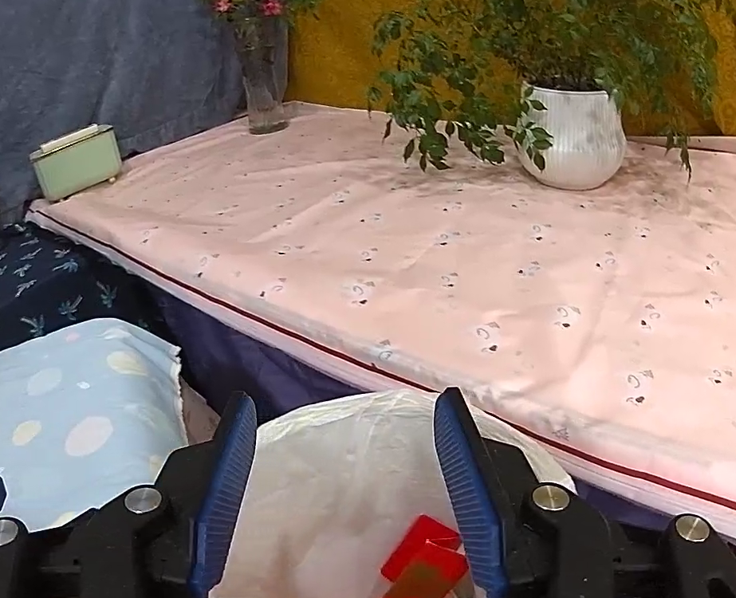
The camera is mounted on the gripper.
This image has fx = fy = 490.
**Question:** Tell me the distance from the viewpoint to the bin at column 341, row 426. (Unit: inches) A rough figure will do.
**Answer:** I'd estimate 14 in.

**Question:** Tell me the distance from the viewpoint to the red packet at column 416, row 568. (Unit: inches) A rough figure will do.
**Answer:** I'd estimate 15 in.

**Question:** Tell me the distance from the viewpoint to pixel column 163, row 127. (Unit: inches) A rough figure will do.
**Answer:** I'd estimate 44 in.

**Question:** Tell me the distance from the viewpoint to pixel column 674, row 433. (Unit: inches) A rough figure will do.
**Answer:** I'd estimate 10 in.

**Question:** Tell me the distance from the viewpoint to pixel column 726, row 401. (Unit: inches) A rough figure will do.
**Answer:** I'd estimate 11 in.

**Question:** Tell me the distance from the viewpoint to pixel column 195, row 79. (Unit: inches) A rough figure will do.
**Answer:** I'd estimate 44 in.

